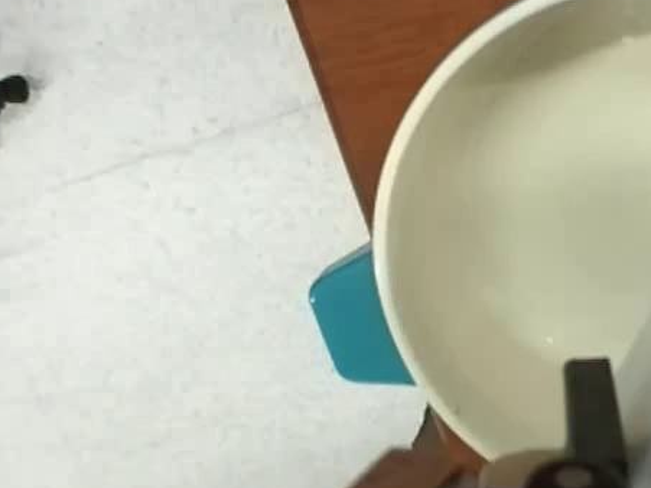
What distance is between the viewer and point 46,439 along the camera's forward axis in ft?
4.202

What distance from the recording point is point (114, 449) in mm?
1258

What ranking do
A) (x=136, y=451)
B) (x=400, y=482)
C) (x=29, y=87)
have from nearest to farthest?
1. (x=400, y=482)
2. (x=29, y=87)
3. (x=136, y=451)

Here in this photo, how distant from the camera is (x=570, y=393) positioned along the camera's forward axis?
14.8 cm

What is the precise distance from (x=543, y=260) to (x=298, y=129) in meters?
0.795

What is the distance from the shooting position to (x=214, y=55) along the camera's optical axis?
3.481 feet

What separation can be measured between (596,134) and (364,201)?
0.068 m

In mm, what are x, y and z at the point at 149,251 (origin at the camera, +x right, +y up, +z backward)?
(-173, -10, -1154)

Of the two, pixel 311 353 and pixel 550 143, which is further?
pixel 311 353

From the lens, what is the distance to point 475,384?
26.0cm

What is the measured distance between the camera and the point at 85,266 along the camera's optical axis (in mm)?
1183

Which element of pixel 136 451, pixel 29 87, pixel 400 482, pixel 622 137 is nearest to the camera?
pixel 400 482

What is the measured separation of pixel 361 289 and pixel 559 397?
0.212 feet

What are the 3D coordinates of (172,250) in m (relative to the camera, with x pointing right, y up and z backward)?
(-0.150, -0.008, -1.146)

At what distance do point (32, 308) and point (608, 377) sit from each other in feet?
3.691

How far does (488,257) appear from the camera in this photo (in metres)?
0.274

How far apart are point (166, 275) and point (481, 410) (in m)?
0.922

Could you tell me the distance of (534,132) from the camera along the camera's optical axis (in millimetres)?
267

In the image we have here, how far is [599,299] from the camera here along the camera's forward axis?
0.911ft

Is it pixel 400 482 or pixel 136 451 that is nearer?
pixel 400 482

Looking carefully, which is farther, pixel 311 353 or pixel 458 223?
pixel 311 353

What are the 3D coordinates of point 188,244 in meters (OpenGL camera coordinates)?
(-0.133, -0.002, -1.138)

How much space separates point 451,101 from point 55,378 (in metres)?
1.077
